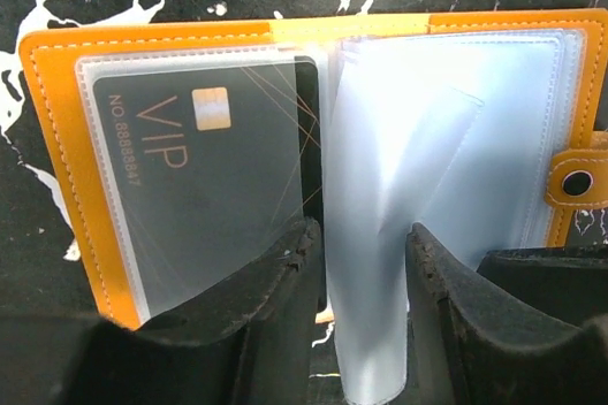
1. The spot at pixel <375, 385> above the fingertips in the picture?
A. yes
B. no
B. no
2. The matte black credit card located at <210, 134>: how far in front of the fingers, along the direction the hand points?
0.7 cm
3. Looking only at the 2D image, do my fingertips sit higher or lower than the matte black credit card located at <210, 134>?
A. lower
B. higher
A. lower
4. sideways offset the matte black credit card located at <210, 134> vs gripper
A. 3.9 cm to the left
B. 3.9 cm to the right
A. 3.9 cm to the left
